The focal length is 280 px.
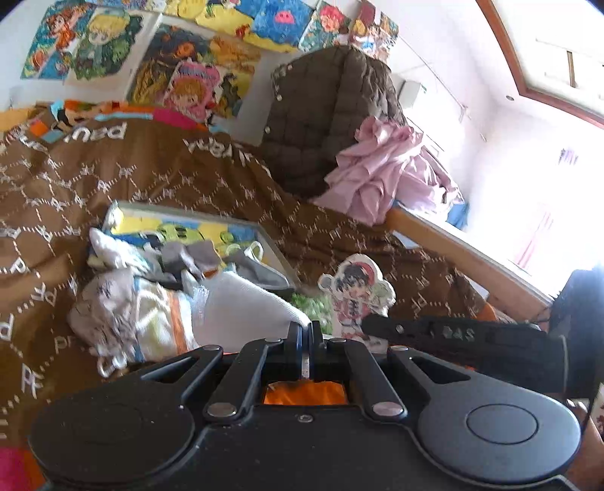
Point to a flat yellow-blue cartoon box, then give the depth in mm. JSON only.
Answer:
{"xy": [181, 227], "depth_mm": 569}

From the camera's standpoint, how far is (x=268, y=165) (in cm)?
100.4

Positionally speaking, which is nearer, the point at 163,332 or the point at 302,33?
the point at 163,332

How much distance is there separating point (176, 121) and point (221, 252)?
512mm

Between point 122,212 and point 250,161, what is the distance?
43.3 cm

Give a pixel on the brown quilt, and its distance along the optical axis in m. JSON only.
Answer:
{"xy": [158, 170], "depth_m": 0.621}

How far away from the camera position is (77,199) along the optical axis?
0.42 metres

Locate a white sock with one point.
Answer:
[241,306]

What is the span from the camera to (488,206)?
2.47 metres

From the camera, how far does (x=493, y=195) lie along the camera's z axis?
2.43 metres

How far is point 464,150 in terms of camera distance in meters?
2.32

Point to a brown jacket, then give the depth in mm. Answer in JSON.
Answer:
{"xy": [324, 109], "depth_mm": 921}

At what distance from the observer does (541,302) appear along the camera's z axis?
46.7 cm

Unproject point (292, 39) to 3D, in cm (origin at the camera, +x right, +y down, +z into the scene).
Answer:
(-6.5, -107.7, 106.8)

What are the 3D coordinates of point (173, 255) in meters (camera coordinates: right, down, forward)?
(-0.189, -0.007, 0.373)

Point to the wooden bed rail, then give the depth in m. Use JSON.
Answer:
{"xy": [464, 249], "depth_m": 0.626}

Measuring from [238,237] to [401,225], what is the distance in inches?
17.48

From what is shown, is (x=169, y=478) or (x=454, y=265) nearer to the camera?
(x=169, y=478)

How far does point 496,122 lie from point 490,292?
2972 mm

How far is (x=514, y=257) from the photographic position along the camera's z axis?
2.22 meters

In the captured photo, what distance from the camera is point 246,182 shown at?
77.0 centimetres

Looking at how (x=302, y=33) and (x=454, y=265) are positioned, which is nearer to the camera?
(x=454, y=265)
